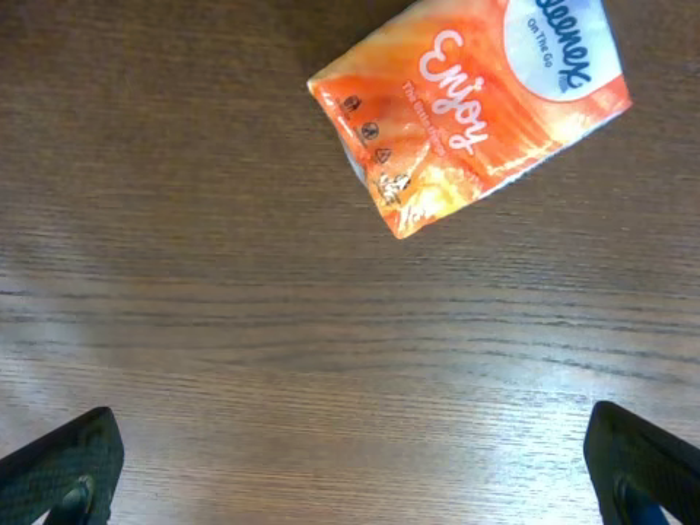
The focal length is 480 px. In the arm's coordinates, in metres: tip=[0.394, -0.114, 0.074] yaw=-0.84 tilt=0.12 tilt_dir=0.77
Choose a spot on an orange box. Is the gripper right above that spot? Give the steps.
Orange box: pixel (480, 82)
Where the gripper would land: (355, 282)
Gap right in the picture ≈ 0.032 m
Gap up in the picture ≈ 0.068 m
Picture right, in the arm's axes = (cos(yaw), sin(yaw)) = (cos(-0.84), sin(-0.84)) = (0.667, -0.745)
Picture up, in the arm's axes = (-sin(yaw), cos(yaw)) = (0.745, 0.667)
Move = gap right × picture right + gap up × picture up = 0.032 × (0.667, -0.745) + 0.068 × (0.745, 0.667) = (0.072, 0.022) m
New position = tip + move = (0.394, -0.114) + (0.072, 0.022) = (0.466, -0.092) m
Length of the move = √(0.072² + 0.022²) = 0.075 m
Lined up (within 0.02 m)? 0.075 ≥ 0.02, so no
